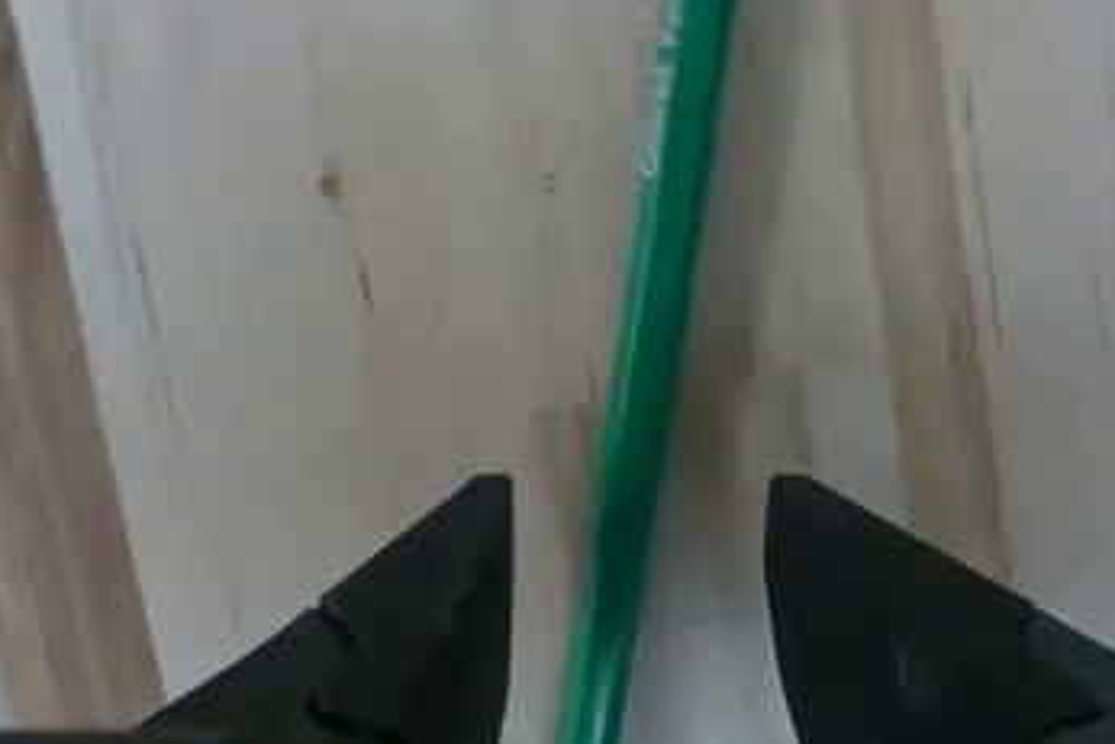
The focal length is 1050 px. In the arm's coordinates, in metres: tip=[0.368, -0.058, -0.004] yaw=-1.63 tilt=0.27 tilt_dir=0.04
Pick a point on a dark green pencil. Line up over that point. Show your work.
Dark green pencil: at (659, 243)
Going straight down, the gripper lands at: (654, 514)
Error right in the picture ≈ 0.000 m
Error up in the picture ≈ 0.029 m
Picture right, in the arm's axes = (cos(yaw), sin(yaw)) = (cos(-1.63), sin(-1.63)) = (-0.059, -0.998)
Picture up, in the arm's axes = (-sin(yaw), cos(yaw)) = (0.998, -0.059)
Move = error right × picture right + error up × picture up = 0.000 × (-0.059, -0.998) + 0.029 × (0.998, -0.059) = (0.029, -0.002) m
New position = tip + move = (0.368, -0.058) + (0.029, -0.002) = (0.397, -0.060) m
Distance to move = √(0.029² + (-0.002)²) = 0.029 m
Lined up to begin with (within 0.02 m)? 0.029 ≥ 0.02, so no
